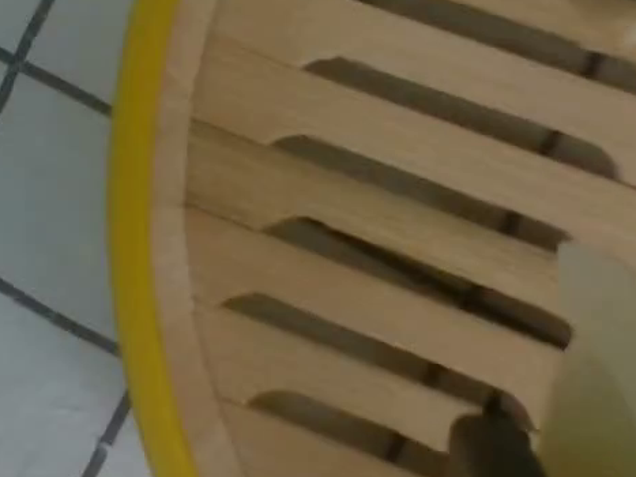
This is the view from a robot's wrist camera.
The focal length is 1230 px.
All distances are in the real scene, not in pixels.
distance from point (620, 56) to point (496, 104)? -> About 2.0 cm
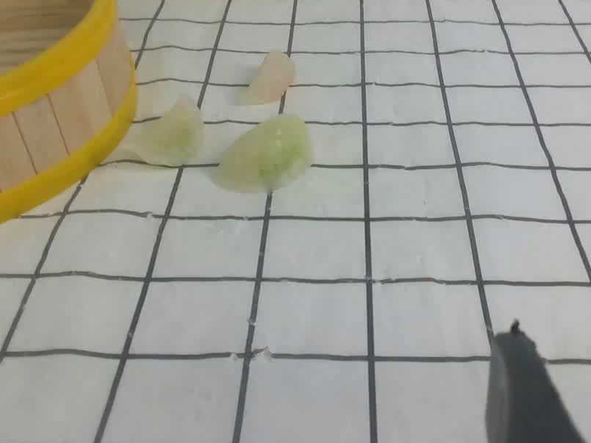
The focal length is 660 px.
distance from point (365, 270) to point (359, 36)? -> About 21.5 cm
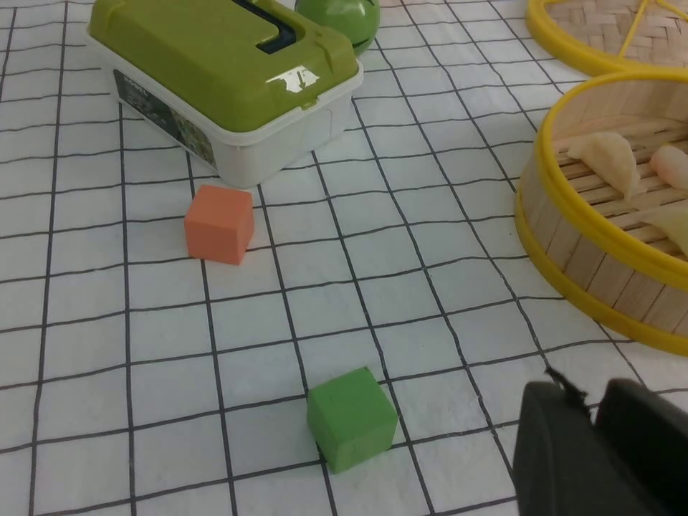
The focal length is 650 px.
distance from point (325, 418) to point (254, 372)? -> About 6.9 cm
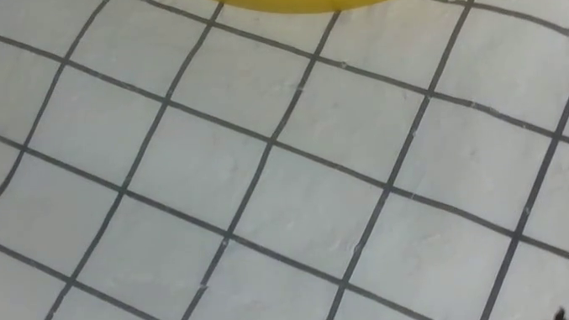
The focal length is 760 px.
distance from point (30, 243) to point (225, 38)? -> About 11.4 cm
